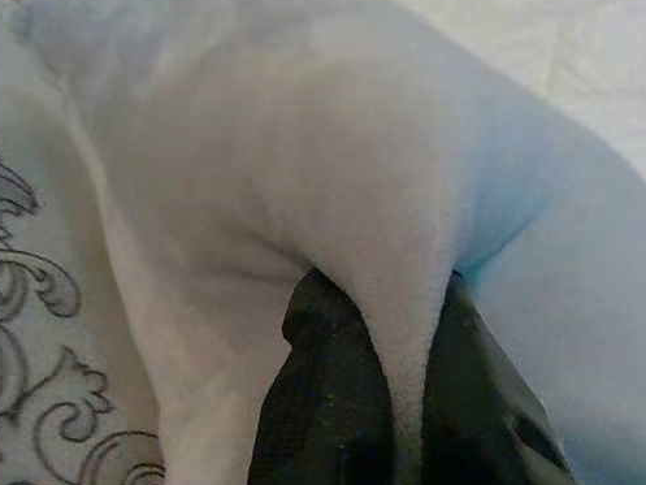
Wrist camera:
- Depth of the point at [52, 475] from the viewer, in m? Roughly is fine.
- The point at [52, 475] sits about 0.14 meters away.
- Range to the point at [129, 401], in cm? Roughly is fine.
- Close to 16 centimeters.
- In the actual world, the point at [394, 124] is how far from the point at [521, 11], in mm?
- Looks like 425 millimeters.
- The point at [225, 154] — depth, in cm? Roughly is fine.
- Depth: 12 centimeters.
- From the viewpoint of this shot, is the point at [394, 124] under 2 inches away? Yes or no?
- No.
